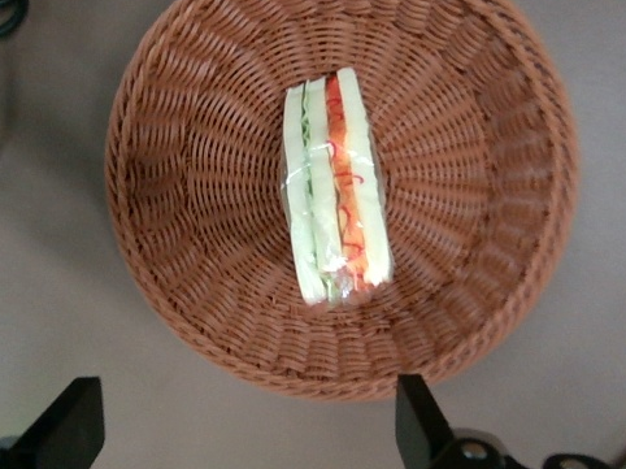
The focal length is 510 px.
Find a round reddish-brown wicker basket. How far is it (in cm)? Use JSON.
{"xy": [196, 53], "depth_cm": 32.3}
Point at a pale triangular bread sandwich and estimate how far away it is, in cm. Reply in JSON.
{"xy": [338, 187], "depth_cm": 27.2}
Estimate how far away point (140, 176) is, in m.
0.331
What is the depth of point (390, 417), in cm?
40.3
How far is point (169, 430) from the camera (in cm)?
42.2
